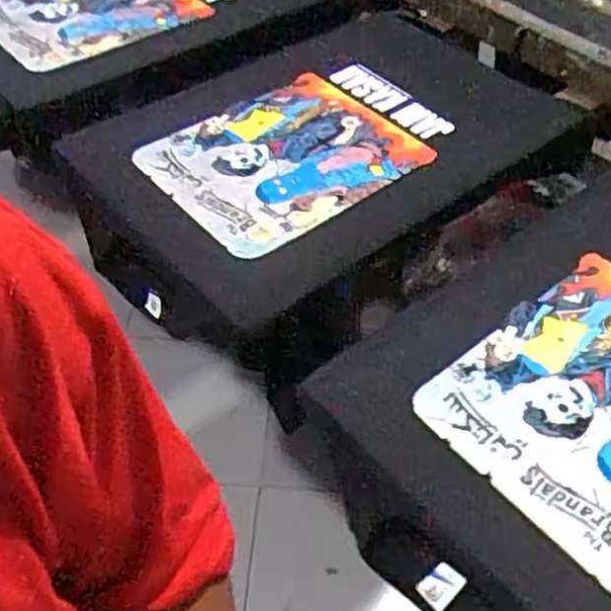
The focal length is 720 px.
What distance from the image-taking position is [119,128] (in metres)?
0.925

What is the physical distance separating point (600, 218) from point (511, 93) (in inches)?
9.10

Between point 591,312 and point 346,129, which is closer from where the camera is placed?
point 591,312

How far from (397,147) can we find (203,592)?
2.189 ft

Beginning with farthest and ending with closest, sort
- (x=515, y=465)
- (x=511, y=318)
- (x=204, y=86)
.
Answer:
1. (x=204, y=86)
2. (x=511, y=318)
3. (x=515, y=465)

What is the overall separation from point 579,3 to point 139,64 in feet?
2.239

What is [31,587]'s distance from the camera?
0.806ft

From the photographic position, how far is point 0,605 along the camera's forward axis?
0.768 ft

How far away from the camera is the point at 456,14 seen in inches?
43.85

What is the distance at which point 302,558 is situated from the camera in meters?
1.438

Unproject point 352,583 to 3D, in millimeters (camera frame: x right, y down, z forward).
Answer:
(93, 549, 1418)

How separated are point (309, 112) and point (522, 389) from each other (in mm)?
486

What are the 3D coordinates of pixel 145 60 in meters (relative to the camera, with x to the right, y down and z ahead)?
(-0.229, -0.352, 1.030)

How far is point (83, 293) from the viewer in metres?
0.258

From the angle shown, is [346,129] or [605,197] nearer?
[346,129]

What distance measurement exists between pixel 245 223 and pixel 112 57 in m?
0.400

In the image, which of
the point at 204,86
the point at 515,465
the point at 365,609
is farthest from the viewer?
the point at 365,609

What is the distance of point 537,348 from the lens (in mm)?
710

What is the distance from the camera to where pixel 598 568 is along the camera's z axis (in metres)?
0.569

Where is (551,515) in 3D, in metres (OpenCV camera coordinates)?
(0.206, 0.176, 0.599)

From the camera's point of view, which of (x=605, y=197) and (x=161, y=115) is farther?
(x=605, y=197)

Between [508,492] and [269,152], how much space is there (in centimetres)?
50.5

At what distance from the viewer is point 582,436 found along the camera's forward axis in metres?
0.645
